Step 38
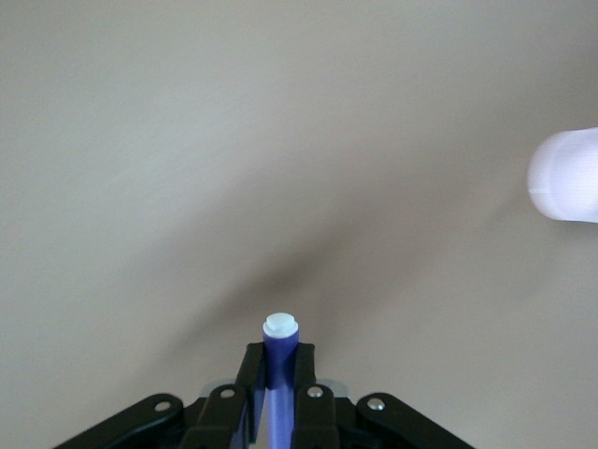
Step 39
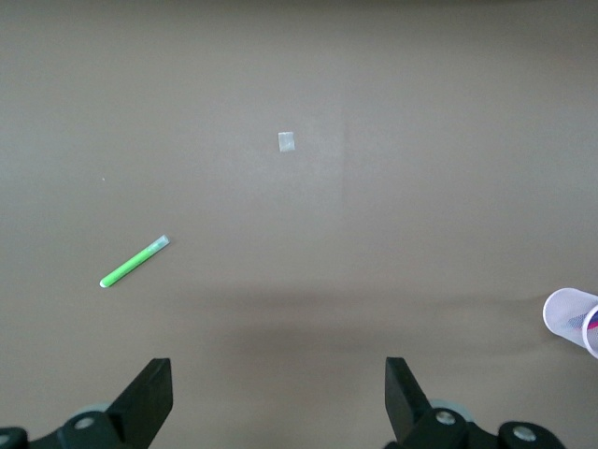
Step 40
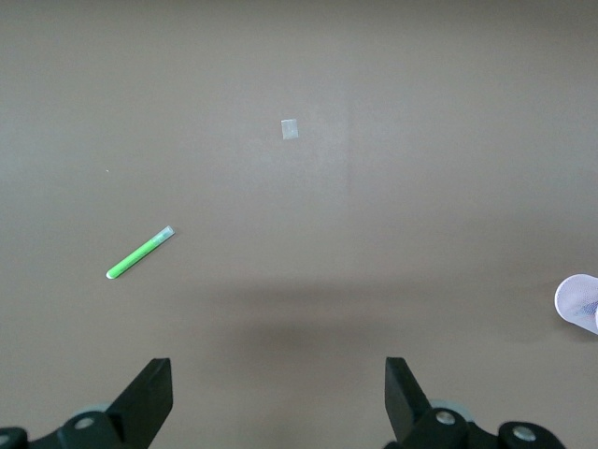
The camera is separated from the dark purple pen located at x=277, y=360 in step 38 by 15 cm.
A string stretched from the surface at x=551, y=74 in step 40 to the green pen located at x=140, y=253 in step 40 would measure 70 cm.
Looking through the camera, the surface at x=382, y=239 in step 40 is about 58 cm away.
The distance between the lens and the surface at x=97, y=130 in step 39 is 58 cm.
